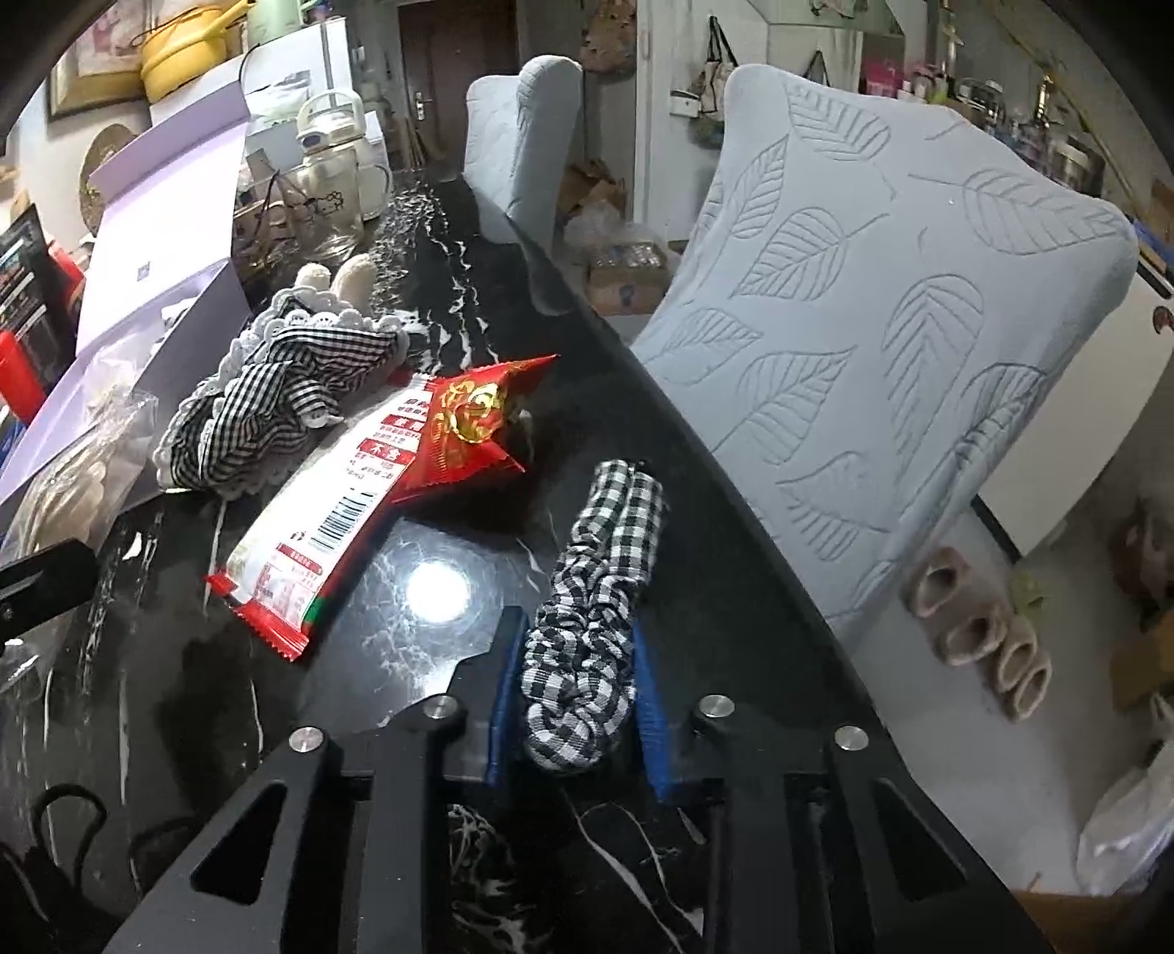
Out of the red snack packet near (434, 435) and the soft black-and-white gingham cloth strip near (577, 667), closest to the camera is the soft black-and-white gingham cloth strip.
